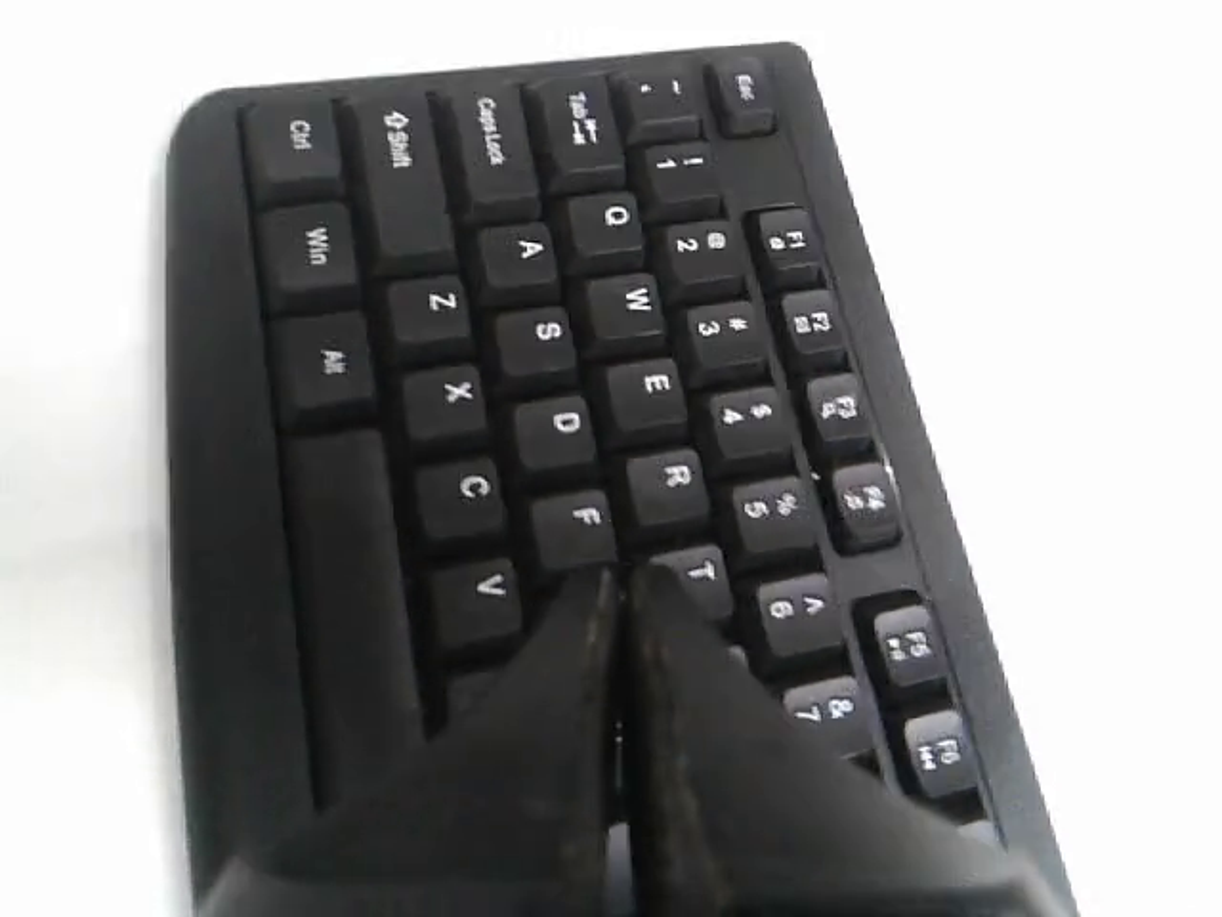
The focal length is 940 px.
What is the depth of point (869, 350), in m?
0.194
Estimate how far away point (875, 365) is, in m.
0.193
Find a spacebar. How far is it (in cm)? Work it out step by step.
Location: (363, 696)
Opposite edges: (300, 622), (405, 612)
Apparent size = sqrt((405 - 300)**2 + (622 - 612)**2) = 105 px
Physical size ~ 1.7 cm
Distance from the camera = focal length * physical size / apparent size = 940 * 1.7 / 105 = 15.2 cm
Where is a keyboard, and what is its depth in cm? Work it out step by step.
Location: (516, 325)
Opposite edges: (173, 520), (935, 470)
Apparent size = sqrt((935 - 173)**2 + (520 - 470)**2) = 764 px
Physical size ~ 14.3 cm
Distance from the camera = focal length * physical size / apparent size = 940 * 14.3 / 764 = 17.6 cm
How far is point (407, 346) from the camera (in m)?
0.175
